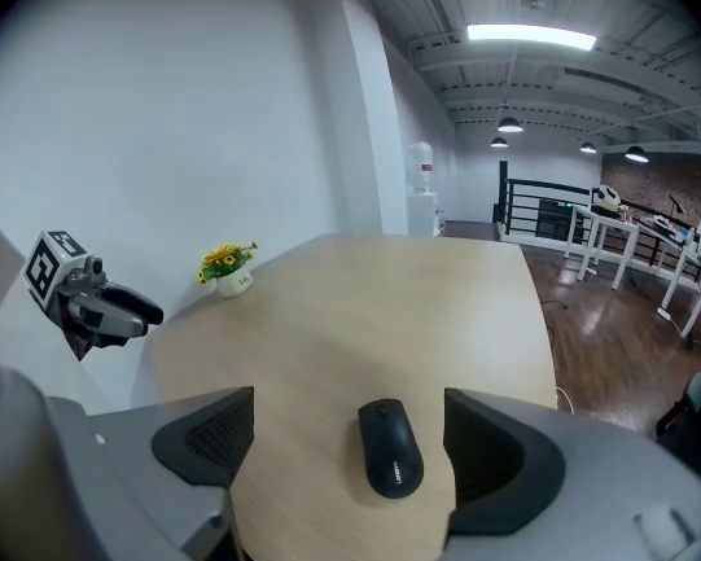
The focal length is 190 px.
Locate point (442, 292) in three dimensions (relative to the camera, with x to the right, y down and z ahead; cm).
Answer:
(21.6, 2.5, 43.5)

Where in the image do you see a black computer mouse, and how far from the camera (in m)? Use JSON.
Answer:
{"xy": [390, 448], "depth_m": 0.146}

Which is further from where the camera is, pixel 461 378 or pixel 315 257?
pixel 315 257

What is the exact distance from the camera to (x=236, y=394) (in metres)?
0.068

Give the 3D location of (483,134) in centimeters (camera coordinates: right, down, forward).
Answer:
(324.6, -369.3, 371.3)

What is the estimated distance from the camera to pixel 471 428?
55 millimetres

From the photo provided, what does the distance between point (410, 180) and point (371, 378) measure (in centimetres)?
174.3

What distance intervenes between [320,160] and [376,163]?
1.065ft

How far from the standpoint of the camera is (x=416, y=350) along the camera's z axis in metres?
0.304

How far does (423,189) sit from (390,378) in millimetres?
1730

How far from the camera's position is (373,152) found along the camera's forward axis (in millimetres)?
1042

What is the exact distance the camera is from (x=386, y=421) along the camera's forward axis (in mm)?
174

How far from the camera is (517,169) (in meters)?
3.605

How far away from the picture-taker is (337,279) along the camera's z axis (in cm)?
58.7

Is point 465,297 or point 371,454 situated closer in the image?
point 371,454

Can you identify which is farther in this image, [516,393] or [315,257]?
[315,257]

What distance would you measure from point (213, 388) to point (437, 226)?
2000 mm

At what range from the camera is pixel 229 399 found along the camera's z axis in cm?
6.2
